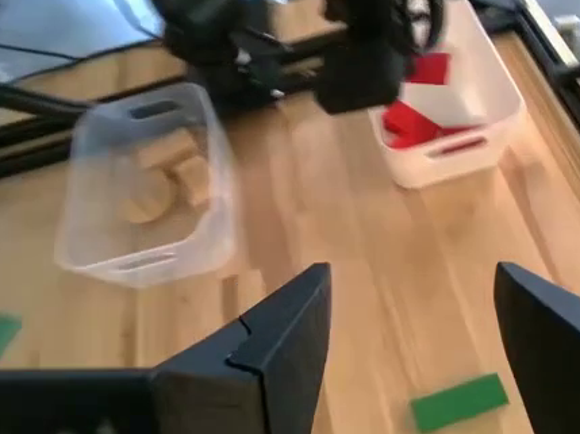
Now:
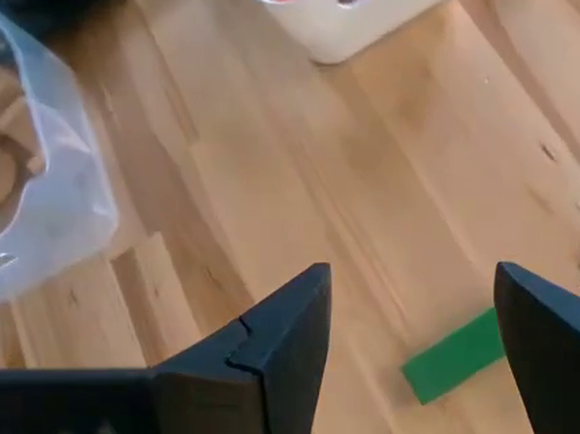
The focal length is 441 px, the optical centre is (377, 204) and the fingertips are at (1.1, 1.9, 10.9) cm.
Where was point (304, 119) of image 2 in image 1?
[381, 219]
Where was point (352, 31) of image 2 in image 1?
[428, 174]
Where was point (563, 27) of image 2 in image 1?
[566, 206]
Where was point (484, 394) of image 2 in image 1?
out of view
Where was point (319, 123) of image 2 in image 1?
[390, 224]
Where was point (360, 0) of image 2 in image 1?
[440, 158]
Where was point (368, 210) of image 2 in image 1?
[411, 293]
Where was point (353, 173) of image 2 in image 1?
[405, 265]
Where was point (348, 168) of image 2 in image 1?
[403, 260]
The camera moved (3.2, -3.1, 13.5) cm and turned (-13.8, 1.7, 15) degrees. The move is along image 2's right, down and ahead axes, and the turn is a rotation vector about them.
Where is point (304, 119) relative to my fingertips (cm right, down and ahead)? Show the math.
In image 1: (381, 219)
Lens distortion: small
Corrected for the turn = (381, 219) rotated by (13.8, -1.7, -15) degrees = (358, 113)
Shift in x = 358 - 304 = 54 px
Pixels from centre = 358 - 377 = -19 px
Depth = (focal length * move right - pixels from centre * move ahead) / shift = (441 * 3.2 - (-19) * 13.5) / 54 = (1411.2 - (-256.5)) / 54 = 1667.7 / 54 = 30.9 cm
Right of the camera = (x - centre x) * depth / focal length = (304 - 377) * 30.9 / 441 = -5.1 cm
Down from the camera = (y - centre y) * depth / focal length = (119 - 204) * 30.9 / 441 = -6.0 cm
From the fingertips = (right, down, depth) - fingertips = (-5.1, -6.0, 30.9) - (1.1, 1.9, 10.9) = (-6.2, -7.9, 20.0) cm
Between the fingers? no
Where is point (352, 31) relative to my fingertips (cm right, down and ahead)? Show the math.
In image 1: (428, 174)
Lens distortion: small
Corrected for the turn = (428, 174) rotated by (13.8, -1.7, -15) degrees = (393, 53)
Shift in x = 393 - 352 = 41 px
Pixels from centre = 393 - 377 = 16 px
Depth = (focal length * move right - pixels from centre * move ahead) / shift = (441 * 3.2 - 16 * 13.5) / 41 = (1411.2 - 216) / 41 = 1195.2 / 41 = 29.2 cm
Right of the camera = (x - centre x) * depth / focal length = (352 - 377) * 29.2 / 441 = -1.7 cm
Down from the camera = (y - centre y) * depth / focal length = (31 - 204) * 29.2 / 441 = -11.5 cm
From the fingertips = (right, down, depth) - fingertips = (-1.7, -11.5, 29.2) - (1.1, 1.9, 10.9) = (-2.8, -13.4, 18.3) cm
Between the fingers? no
